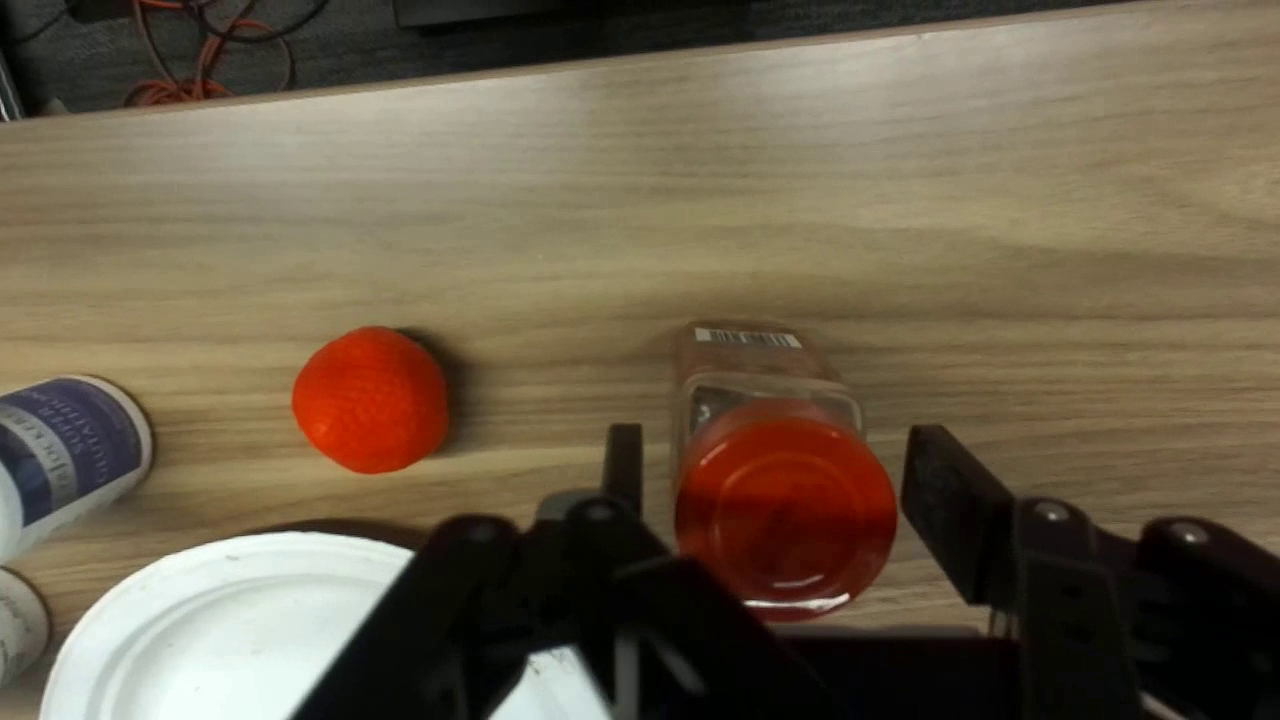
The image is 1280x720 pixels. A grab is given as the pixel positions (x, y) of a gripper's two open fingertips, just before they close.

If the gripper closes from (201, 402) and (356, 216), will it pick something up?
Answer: No

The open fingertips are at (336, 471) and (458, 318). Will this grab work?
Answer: Yes

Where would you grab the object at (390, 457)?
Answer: [[372, 478], [394, 299]]

